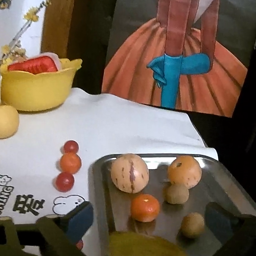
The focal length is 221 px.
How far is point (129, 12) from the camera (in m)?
0.674
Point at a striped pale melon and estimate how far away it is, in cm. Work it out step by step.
Pixel: (129, 173)
Endpoints: (110, 173), (149, 173)
Size in pixels = 149 − 110 = 39 px
Physical size ≈ 4.8 cm
Distance = focal length × physical size / size in pixels = 221 × 4.8 / 39 = 27.2 cm
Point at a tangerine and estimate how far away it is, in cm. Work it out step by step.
Pixel: (145, 207)
Endpoints: (130, 206), (160, 210)
Size in pixels = √((160 − 130)² + (210 − 206)²) = 30 px
Physical size ≈ 3.3 cm
Distance = focal length × physical size / size in pixels = 221 × 3.3 / 30 = 24.3 cm
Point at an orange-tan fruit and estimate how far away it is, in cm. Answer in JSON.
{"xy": [184, 171], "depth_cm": 28.2}
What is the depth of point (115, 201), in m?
0.260
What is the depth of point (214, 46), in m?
0.786
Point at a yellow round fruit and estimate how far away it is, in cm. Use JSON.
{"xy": [3, 121], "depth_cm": 30.3}
